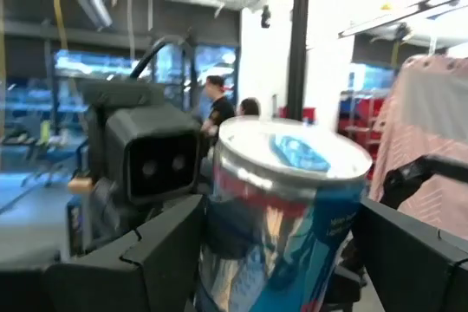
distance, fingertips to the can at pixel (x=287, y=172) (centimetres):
3
